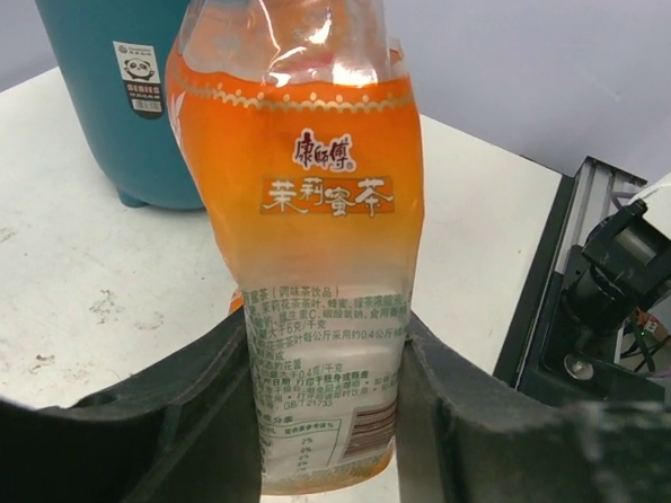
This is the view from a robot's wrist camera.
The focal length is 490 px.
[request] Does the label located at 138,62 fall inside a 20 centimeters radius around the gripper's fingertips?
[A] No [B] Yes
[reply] A
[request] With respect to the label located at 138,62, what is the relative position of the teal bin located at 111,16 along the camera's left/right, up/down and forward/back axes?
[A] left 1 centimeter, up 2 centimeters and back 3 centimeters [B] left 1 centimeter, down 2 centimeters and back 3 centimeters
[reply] A
